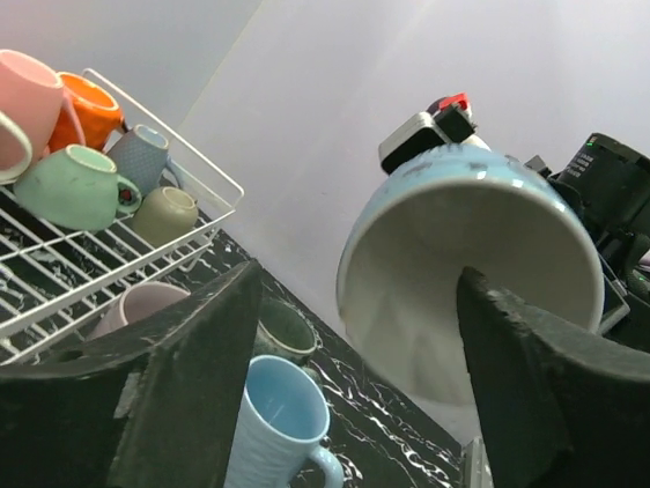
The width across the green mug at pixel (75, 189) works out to 8.4 cm.
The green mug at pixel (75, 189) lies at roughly 43.6 cm from the camera.
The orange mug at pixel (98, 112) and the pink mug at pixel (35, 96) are 8.4 cm apart.
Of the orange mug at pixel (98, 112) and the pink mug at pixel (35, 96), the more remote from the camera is the orange mug.
